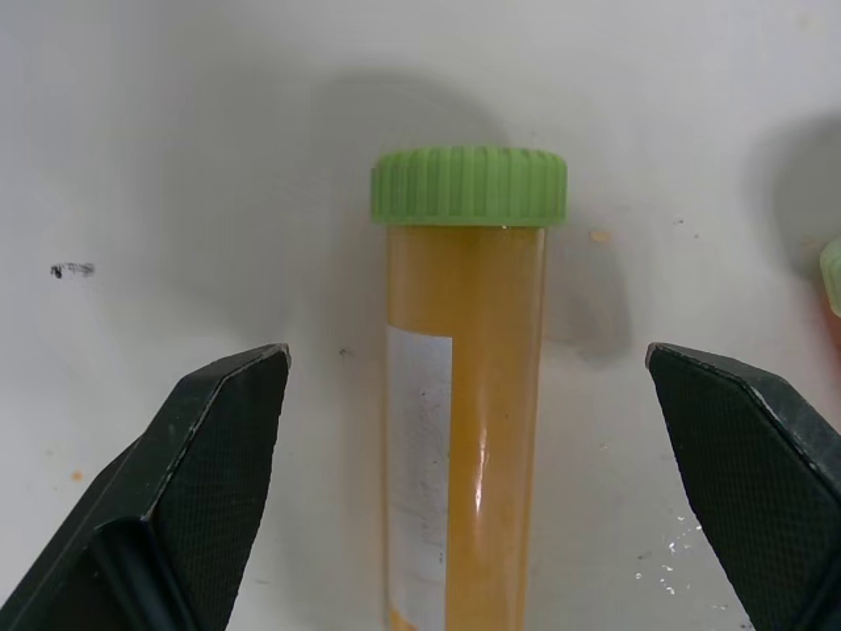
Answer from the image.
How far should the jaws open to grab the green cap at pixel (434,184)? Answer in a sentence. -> For the green cap at pixel (434,184), the width is 12 millimeters.
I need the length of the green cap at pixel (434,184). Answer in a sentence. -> The true length of the green cap at pixel (434,184), not its pixel size, is 34 millimeters.
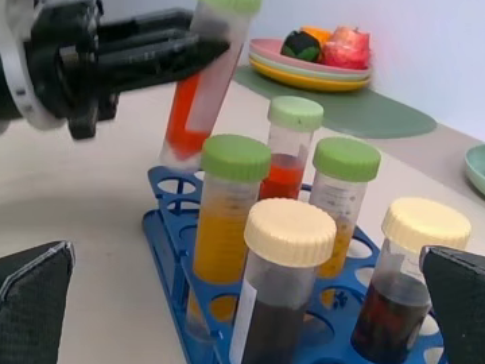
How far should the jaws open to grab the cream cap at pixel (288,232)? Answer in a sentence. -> For the cream cap at pixel (288,232), the width is 32 millimeters.
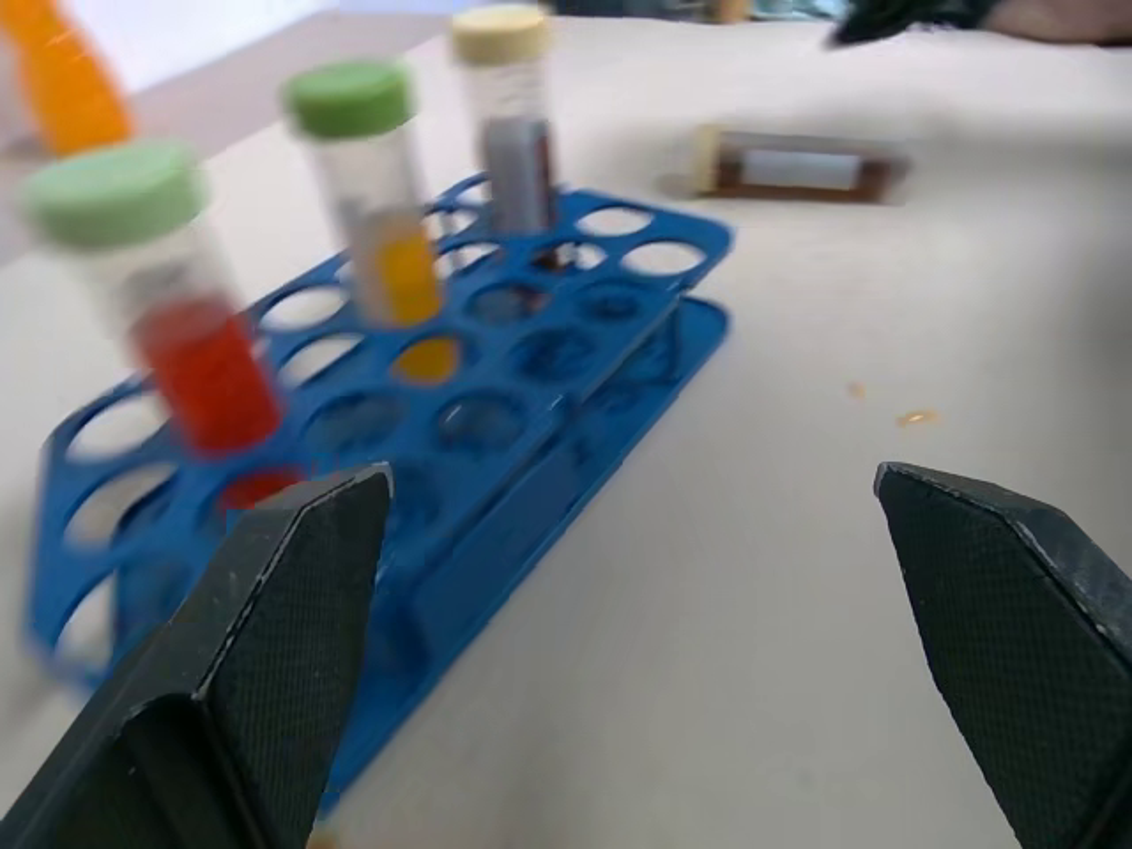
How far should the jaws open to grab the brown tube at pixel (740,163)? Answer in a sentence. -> For the brown tube at pixel (740,163), the width is 34 millimeters.
